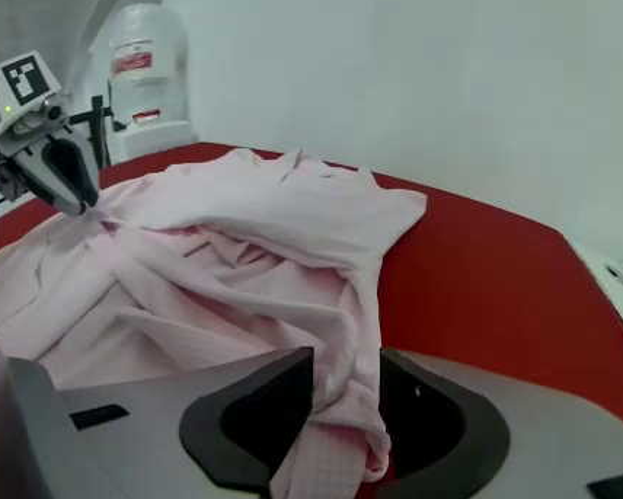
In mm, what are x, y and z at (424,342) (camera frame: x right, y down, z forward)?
(77, 66, 135)

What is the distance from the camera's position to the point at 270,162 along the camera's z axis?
47.4 cm

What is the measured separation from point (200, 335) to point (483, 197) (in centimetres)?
53.2

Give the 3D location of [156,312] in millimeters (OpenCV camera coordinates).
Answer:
(-110, 44, 139)

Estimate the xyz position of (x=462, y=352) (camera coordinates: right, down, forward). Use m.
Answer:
(0.104, 0.074, 0.125)

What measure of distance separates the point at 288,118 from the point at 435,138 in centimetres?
39.2

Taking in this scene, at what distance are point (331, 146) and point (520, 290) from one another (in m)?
0.508

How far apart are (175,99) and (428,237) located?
0.986 metres

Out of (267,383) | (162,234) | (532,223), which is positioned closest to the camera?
(267,383)

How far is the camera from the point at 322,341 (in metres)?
0.124

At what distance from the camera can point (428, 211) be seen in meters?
0.319

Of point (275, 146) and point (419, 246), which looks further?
point (275, 146)

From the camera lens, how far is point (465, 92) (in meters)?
0.311

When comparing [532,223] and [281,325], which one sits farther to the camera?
[532,223]

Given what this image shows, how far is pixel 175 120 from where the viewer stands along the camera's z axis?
73.4cm

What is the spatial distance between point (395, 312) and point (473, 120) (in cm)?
43.3

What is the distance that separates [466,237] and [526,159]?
0.269 m

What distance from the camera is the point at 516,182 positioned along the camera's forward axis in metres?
0.326

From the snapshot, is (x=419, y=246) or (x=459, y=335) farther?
(x=419, y=246)

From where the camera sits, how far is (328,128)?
515mm

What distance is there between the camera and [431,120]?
0.375m

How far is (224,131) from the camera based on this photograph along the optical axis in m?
0.711

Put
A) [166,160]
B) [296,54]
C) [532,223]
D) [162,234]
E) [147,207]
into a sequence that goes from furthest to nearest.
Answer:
[166,160] → [296,54] → [532,223] → [147,207] → [162,234]
